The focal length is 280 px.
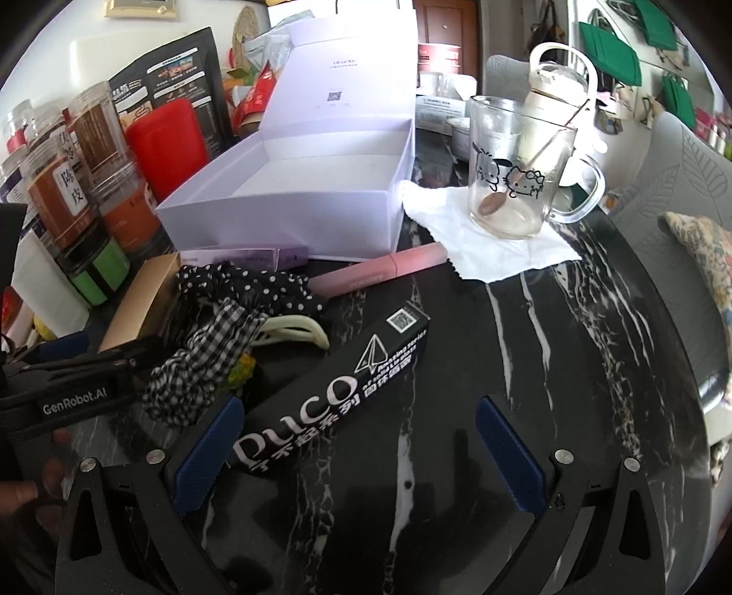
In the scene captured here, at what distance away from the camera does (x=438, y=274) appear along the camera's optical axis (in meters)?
0.192

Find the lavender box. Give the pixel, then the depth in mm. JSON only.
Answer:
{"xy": [293, 215], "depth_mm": 186}

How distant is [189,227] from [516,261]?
27.9 cm

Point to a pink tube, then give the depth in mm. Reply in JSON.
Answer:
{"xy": [379, 270], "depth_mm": 184}

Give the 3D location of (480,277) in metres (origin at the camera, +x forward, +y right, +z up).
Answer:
(0.184, 0.084, 0.024)

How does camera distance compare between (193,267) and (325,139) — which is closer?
(193,267)

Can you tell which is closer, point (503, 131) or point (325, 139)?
point (503, 131)

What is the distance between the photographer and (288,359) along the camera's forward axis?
0.527 feet

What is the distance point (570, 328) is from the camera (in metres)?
0.151

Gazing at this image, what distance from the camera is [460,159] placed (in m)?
0.313

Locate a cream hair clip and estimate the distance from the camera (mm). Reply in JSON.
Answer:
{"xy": [293, 332], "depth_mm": 155}

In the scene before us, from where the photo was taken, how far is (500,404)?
3.64 inches

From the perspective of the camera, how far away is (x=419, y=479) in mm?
112

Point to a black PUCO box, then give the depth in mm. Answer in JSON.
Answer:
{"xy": [339, 389], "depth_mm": 119}

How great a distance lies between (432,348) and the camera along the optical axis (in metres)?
0.156

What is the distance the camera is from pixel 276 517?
0.104 m

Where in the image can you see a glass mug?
(521, 170)

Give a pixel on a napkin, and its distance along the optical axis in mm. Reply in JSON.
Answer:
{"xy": [493, 243], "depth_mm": 206}

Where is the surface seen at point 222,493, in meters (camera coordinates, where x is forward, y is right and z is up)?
(0.111, -0.071, -0.094)

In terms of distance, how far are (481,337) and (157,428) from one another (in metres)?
0.211

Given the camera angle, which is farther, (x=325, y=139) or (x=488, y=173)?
(x=325, y=139)

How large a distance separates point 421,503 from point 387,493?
0.016 meters

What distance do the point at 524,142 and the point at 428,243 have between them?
11.0 centimetres
